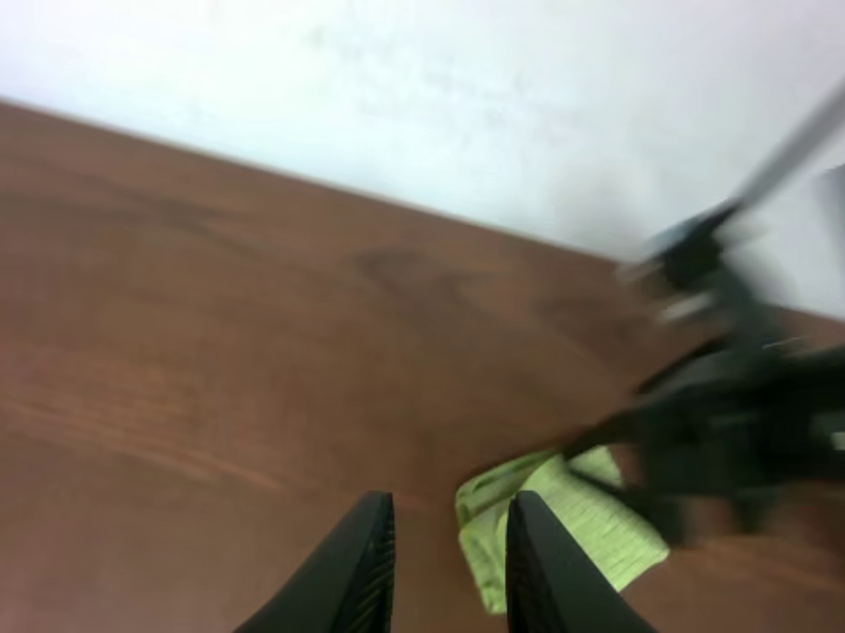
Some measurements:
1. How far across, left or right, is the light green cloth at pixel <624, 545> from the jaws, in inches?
Right: 5.7 in
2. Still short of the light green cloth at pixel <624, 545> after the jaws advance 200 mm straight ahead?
Yes
